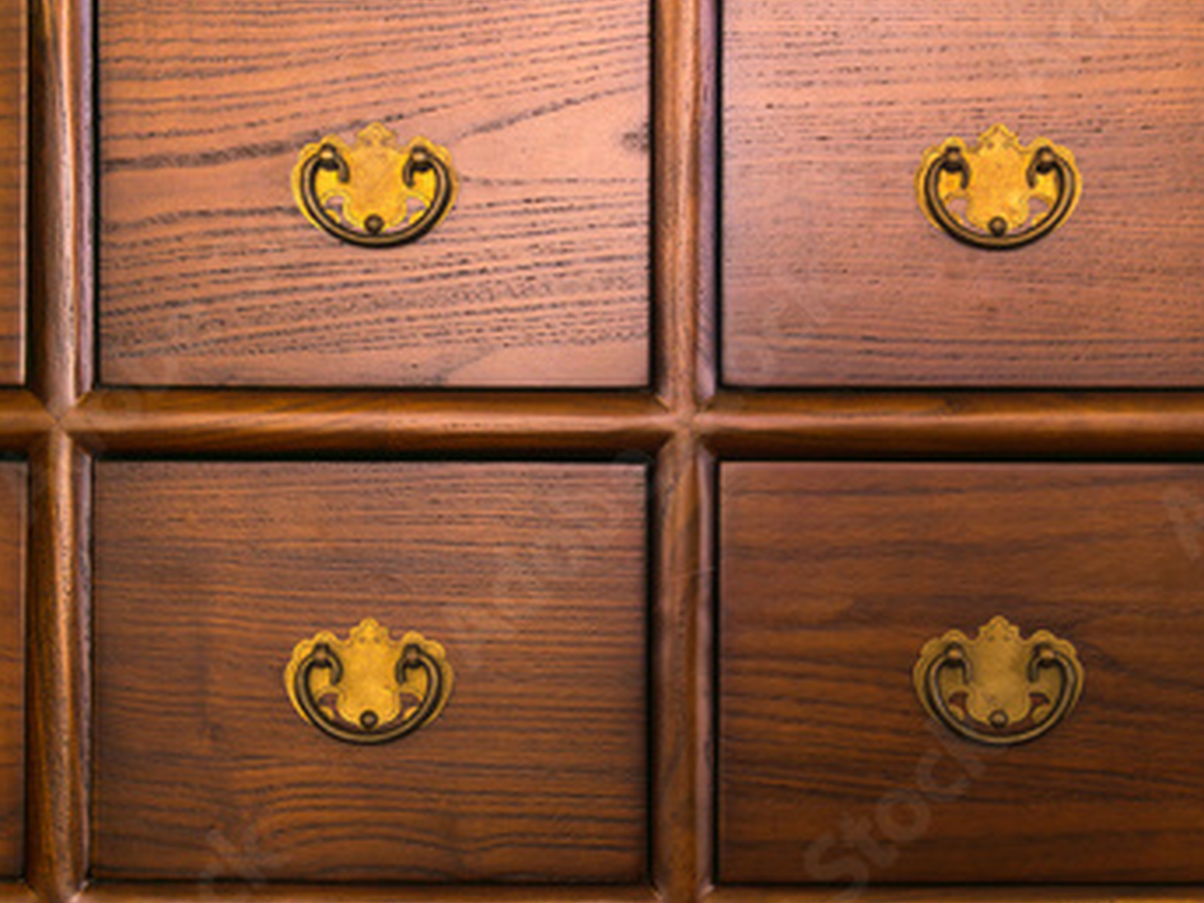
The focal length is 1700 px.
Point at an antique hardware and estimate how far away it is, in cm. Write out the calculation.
Location: (999, 684)
Endpoints: (915, 680), (1079, 684)
Span in the image = sqrt((1079 - 915)**2 + (684 - 680)**2) = 164 px
True span ~ 6.5 cm
Distance = focal length * true span / span in the image = 1700 * 6.5 / 164 = 67.4 cm
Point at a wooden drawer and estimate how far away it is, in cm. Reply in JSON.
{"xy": [971, 572], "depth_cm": 67.5}
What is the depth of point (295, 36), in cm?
67.7
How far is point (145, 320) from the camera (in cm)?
67.6
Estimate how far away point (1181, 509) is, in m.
0.672
